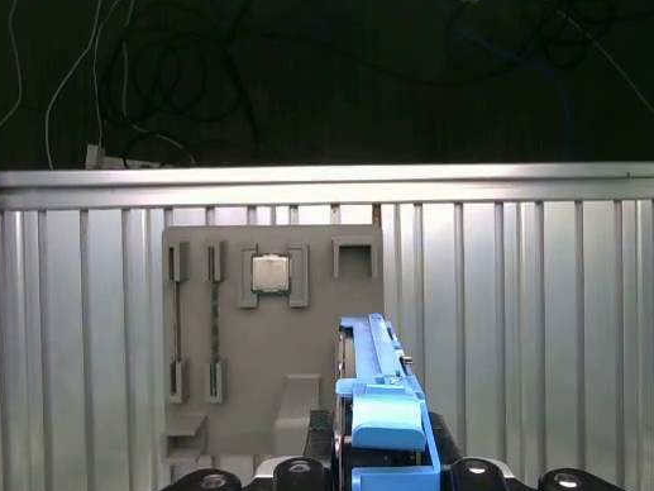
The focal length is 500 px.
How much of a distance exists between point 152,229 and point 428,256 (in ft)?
0.861

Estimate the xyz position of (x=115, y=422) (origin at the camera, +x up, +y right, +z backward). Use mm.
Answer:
(-168, -201, -486)

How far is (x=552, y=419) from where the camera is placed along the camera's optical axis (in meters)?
0.477

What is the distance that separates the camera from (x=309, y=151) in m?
1.290

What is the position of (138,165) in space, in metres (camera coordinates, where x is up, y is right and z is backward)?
(0.205, -0.479, -1.292)

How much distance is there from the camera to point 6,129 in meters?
1.315

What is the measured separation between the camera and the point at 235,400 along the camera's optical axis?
47.5cm

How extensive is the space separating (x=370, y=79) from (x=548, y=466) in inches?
40.59

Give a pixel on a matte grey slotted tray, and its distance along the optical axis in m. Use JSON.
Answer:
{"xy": [199, 347], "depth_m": 0.472}

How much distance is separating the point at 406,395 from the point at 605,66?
1.432 m

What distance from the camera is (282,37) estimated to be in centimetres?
127.5

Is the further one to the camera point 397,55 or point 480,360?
point 397,55

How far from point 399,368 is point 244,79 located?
4.077ft

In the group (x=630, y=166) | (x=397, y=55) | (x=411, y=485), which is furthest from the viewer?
(x=397, y=55)

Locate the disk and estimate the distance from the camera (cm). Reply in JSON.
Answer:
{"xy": [373, 352], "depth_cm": 17.7}

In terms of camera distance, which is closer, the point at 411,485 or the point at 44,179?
the point at 411,485

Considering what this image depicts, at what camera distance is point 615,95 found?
126.8cm

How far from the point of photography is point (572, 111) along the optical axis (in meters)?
1.273

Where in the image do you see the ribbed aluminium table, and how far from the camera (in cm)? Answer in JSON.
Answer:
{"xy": [581, 334], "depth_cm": 47.5}

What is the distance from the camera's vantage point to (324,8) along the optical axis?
126.8cm
